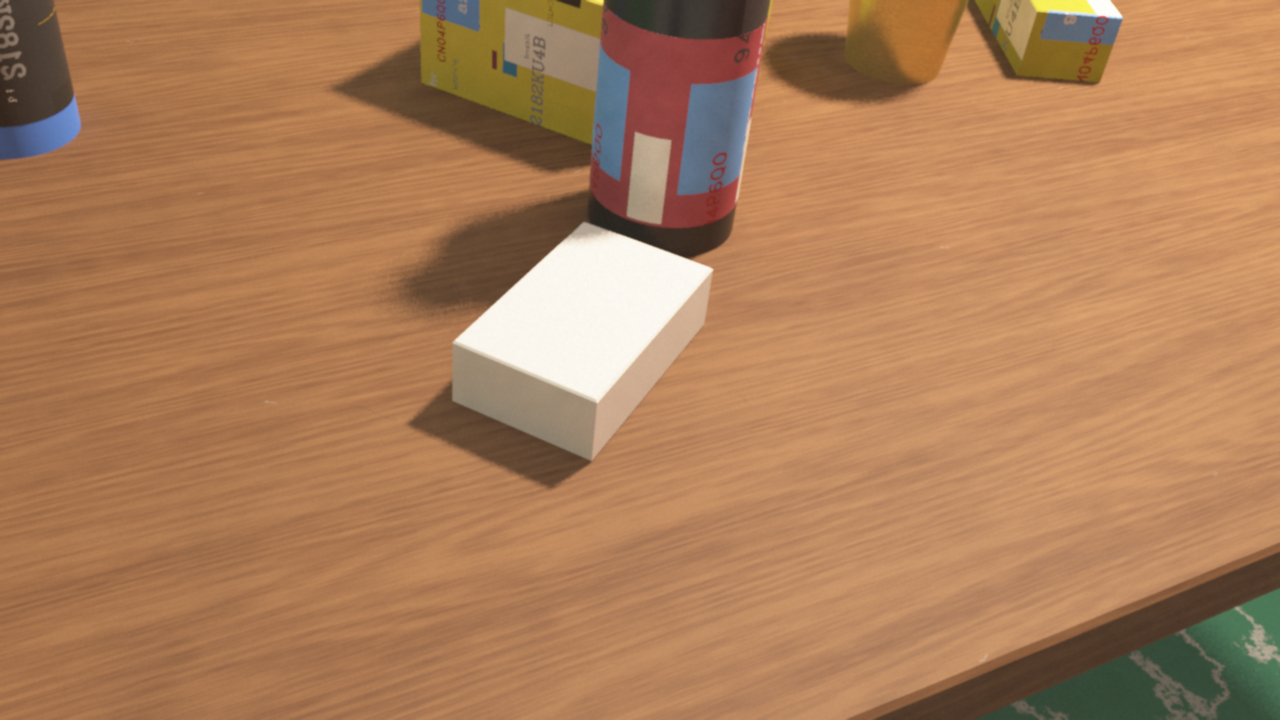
- Calculate the distance from the box seen at column 581, row 339 to the surface at column 516, row 389.
- Approximately 1.1 inches.
- Which is nearest the camera out of the surface at column 677, row 287 and the surface at column 877, row 638?
- The surface at column 877, row 638, by the look of it.
- does the camera sit more than 7 inches from the box seen at column 581, row 339
- yep
